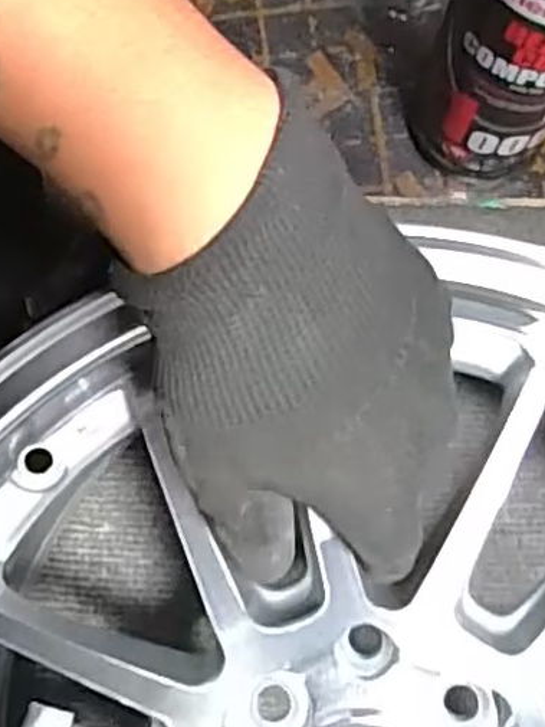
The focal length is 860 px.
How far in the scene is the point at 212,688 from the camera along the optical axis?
0.310 meters

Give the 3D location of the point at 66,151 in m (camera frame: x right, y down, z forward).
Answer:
(-0.044, -0.046, 0.183)

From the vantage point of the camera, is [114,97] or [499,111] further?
[499,111]

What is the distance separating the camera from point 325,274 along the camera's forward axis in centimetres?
20.0

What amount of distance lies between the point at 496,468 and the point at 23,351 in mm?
174

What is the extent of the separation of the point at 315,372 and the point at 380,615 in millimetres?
134

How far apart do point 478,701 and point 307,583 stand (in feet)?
0.255

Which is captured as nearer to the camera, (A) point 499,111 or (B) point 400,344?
(B) point 400,344

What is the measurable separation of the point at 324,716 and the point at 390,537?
0.097 metres

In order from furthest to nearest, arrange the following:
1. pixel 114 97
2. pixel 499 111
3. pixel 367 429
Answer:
pixel 499 111
pixel 367 429
pixel 114 97

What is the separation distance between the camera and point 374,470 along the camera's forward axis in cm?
23.5

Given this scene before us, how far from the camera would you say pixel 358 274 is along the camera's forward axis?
20.9 cm

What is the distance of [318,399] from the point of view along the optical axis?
0.699ft

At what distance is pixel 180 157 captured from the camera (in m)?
0.183

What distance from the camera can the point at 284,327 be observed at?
0.654ft

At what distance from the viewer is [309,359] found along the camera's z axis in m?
0.207

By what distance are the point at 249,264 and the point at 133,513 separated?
33.1 centimetres

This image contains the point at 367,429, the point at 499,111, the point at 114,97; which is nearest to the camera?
the point at 114,97

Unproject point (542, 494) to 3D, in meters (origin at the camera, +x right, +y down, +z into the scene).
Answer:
(0.147, 0.070, 0.473)

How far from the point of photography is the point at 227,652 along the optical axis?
0.311 metres

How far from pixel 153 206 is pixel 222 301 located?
0.026 meters

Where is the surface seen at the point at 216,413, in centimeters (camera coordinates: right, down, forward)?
(-1.4, 1.2, 21.6)
